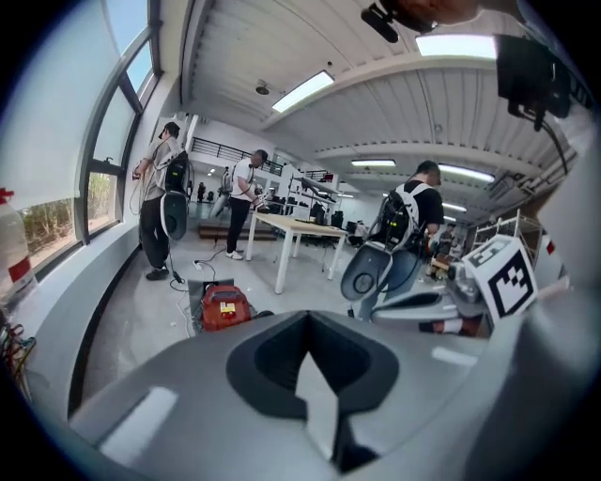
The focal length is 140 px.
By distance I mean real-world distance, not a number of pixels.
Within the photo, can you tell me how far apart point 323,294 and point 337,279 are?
554 millimetres

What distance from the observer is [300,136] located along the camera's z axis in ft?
10.290

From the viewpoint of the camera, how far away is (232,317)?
503mm

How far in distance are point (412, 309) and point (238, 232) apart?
83.44 inches

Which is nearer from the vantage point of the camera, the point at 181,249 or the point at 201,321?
the point at 201,321

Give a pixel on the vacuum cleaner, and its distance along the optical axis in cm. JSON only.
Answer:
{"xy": [225, 307], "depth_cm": 52.8}

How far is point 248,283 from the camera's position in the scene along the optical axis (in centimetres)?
146.3

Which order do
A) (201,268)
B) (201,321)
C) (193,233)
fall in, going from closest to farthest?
1. (201,321)
2. (201,268)
3. (193,233)

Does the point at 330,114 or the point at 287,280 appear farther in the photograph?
the point at 330,114

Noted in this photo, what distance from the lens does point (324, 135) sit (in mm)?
2897

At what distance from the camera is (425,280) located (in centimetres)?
280.4

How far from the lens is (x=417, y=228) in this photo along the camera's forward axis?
743 mm

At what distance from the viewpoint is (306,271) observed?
2.150 m

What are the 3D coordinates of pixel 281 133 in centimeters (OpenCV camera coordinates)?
(-59.3, -276.5, 313.0)

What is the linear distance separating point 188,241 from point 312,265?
7.249 ft

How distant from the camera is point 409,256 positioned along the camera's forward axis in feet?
2.682

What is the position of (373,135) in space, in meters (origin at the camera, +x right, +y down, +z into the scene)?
(1.445, -2.209, 2.403)

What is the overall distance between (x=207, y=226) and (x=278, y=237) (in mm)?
1869
